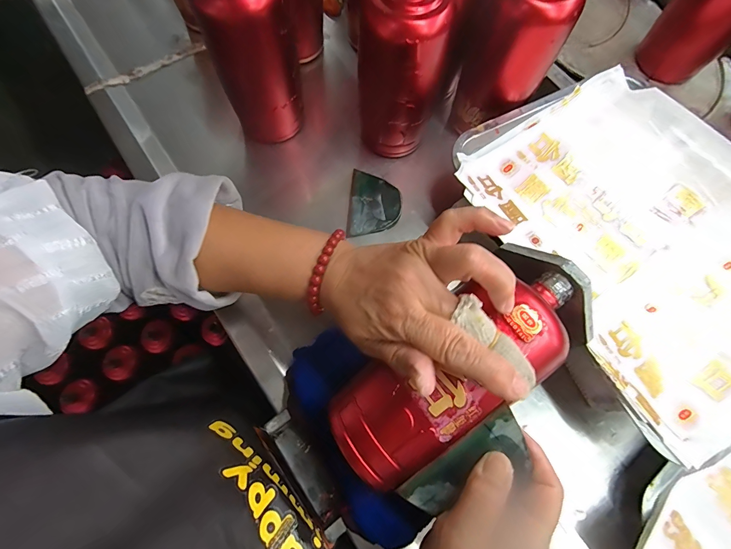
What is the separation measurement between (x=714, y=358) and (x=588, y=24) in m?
0.44

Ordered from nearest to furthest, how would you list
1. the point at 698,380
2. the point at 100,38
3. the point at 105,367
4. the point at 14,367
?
the point at 14,367 < the point at 698,380 < the point at 100,38 < the point at 105,367

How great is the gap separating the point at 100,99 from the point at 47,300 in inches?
14.47

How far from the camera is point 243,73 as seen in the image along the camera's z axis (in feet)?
1.13

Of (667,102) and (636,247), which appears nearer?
(636,247)

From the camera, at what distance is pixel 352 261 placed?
24.2 cm

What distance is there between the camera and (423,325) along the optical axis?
0.19m

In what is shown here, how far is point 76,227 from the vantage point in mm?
225

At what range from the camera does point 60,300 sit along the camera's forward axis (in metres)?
0.21

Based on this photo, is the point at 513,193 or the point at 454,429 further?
the point at 513,193

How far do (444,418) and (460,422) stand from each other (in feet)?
0.04

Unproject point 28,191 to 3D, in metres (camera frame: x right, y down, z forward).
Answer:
(-0.213, -0.053, 0.220)

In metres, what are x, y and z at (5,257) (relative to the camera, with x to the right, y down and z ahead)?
(-0.199, -0.009, 0.192)

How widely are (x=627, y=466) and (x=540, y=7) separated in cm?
42.3

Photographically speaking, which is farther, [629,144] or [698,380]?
[629,144]

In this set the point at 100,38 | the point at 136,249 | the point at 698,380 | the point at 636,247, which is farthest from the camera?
the point at 100,38

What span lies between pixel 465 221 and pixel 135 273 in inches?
9.08

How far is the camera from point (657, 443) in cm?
26.8

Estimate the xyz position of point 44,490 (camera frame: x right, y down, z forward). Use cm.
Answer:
(-13.7, 9.2, 14.8)

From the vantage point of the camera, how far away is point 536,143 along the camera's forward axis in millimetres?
369

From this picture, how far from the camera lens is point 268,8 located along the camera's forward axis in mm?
296

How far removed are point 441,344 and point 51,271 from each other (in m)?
0.23

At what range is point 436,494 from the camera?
0.23 metres
